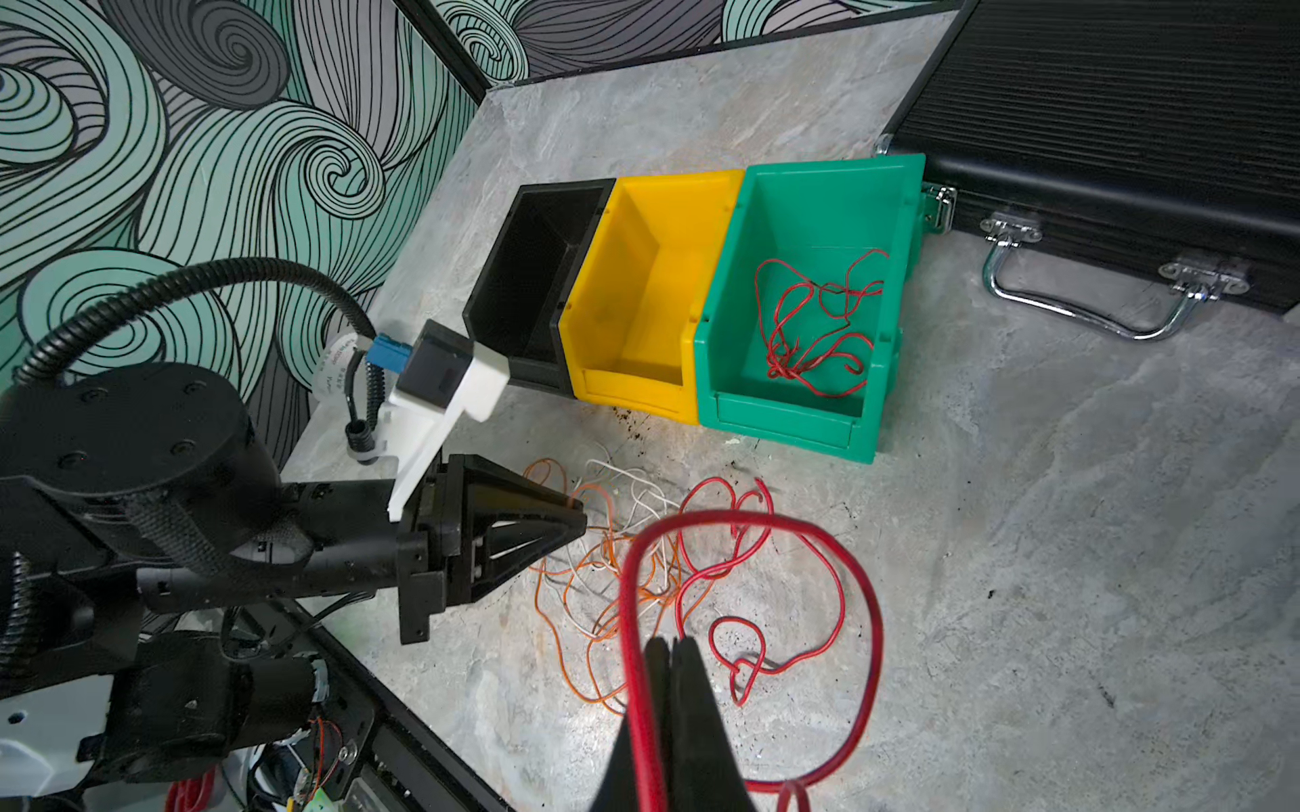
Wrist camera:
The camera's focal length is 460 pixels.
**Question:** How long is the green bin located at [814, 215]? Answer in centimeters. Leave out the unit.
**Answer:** 18.1

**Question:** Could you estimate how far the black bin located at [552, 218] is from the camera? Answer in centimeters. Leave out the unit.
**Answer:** 47.7

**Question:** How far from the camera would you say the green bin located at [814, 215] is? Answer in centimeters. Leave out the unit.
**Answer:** 34.8

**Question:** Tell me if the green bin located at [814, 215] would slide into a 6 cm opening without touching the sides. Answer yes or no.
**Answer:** No

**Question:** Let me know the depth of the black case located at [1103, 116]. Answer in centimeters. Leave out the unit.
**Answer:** 26.5

